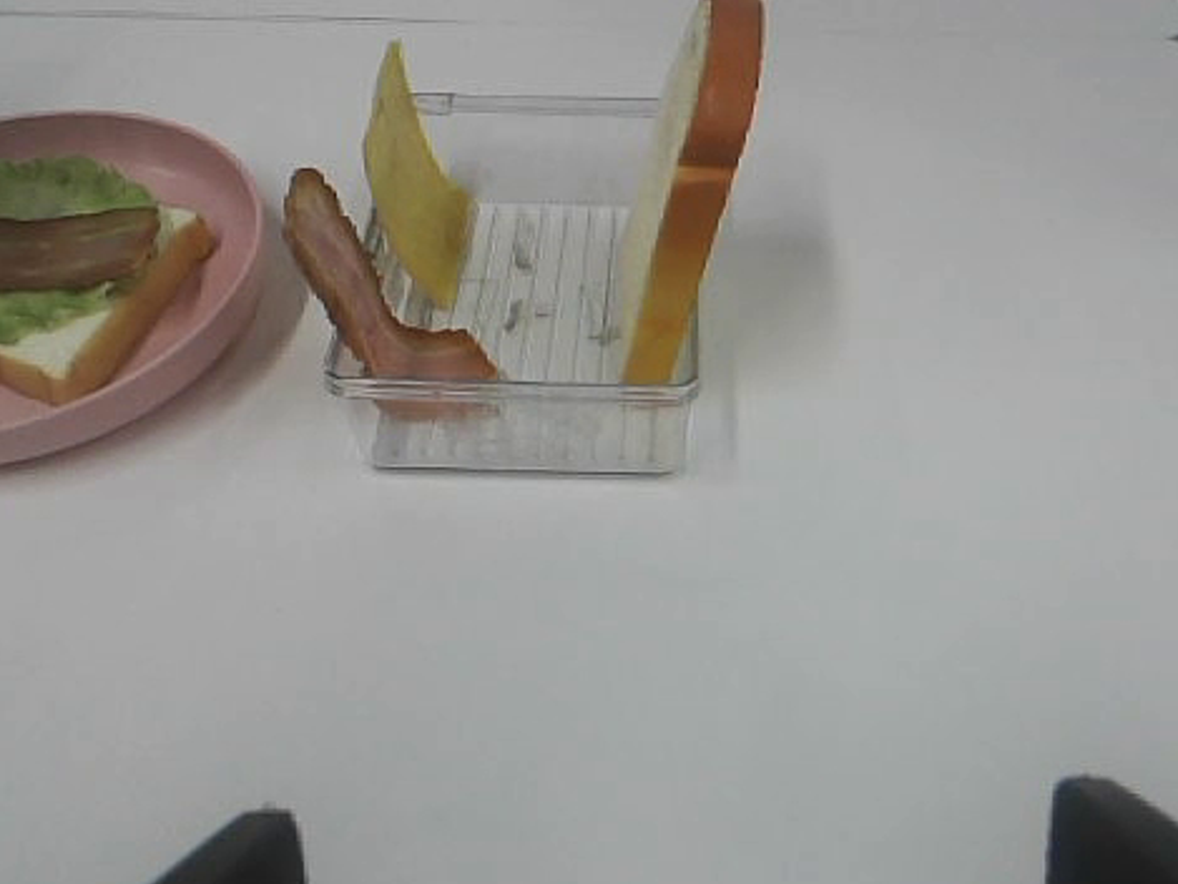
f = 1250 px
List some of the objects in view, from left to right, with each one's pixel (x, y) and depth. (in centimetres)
- brown bacon strip: [325, 244], 43.7 cm
- yellow cheese slice: [425, 217], 53.3 cm

